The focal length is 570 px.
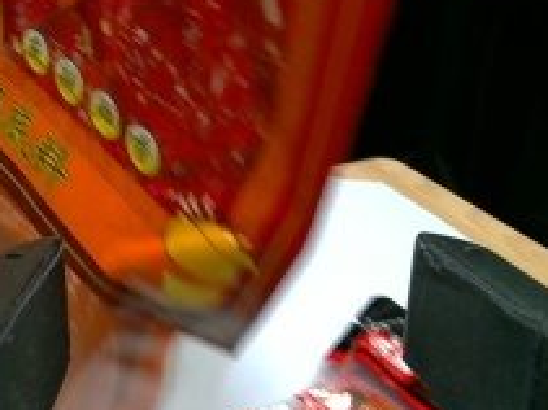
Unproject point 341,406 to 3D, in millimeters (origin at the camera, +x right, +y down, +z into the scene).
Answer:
(37, 113, 318)

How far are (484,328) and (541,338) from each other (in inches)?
0.46

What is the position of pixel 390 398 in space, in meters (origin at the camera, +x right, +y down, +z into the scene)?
(0.066, 0.112, 0.333)

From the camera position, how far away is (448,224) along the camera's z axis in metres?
0.562

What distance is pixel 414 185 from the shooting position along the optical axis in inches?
25.14

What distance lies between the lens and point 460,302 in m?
0.089

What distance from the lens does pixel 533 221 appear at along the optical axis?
1651 mm

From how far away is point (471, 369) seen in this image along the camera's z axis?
8.6 centimetres

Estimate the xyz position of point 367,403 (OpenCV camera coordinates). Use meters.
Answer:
(0.052, 0.113, 0.324)

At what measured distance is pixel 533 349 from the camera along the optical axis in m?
0.073

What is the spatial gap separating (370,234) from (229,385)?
22.2 cm

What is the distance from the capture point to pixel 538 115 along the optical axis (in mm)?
1528

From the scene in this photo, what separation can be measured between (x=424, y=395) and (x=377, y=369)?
30 mm

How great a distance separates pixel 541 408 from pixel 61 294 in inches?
2.80

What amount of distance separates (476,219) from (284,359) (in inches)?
11.50

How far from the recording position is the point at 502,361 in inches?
3.13

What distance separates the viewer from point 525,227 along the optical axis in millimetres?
1666

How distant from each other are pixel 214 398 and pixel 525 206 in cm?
148.6
